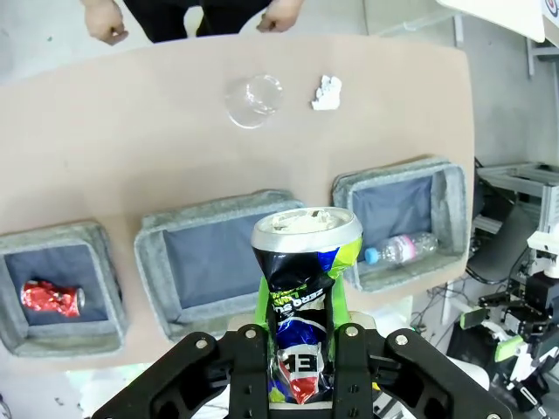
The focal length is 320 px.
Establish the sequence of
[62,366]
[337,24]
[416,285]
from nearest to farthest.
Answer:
[62,366] → [416,285] → [337,24]

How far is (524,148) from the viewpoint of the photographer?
201.7cm

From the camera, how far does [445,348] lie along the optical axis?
2214 millimetres

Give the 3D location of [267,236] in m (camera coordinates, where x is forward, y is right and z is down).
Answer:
(0.129, -0.006, 0.009)

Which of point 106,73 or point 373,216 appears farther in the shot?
point 373,216

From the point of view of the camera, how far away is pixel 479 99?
1.754 metres

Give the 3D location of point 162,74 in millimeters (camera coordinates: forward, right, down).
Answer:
(465, -201, -231)

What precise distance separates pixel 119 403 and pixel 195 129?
486 mm

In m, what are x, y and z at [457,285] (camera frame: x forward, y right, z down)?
(2.109, 1.314, 0.537)

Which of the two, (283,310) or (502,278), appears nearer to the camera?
(283,310)

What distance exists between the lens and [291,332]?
0.122 m

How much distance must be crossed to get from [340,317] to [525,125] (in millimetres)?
2793

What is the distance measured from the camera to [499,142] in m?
1.894

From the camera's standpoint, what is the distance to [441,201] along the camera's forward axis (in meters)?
0.643

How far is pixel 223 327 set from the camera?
0.546m

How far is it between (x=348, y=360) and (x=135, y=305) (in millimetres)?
559

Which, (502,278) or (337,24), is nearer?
(502,278)

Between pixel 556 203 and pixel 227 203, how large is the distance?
5.291ft

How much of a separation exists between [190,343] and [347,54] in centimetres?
58.4

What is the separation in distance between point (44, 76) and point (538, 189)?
188.2cm

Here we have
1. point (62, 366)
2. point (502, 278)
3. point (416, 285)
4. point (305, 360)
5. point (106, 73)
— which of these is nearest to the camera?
point (305, 360)

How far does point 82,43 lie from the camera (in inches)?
41.80

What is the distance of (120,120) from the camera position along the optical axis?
0.463 m
